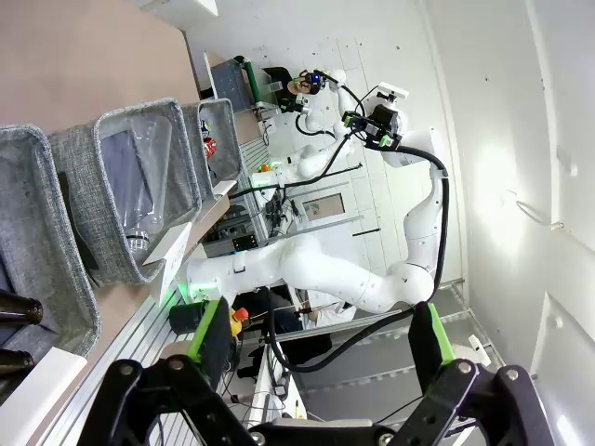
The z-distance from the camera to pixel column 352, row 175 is 9.7 feet.
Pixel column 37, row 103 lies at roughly 1.1 feet from the camera.
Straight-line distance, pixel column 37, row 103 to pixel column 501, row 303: 10.1 feet.
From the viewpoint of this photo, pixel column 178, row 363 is 0.3 feet away.
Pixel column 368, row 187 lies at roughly 9.8 feet from the camera.
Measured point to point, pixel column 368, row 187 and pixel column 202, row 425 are 9.9 feet apart.
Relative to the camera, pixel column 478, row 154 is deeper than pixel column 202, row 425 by 7.6 feet.
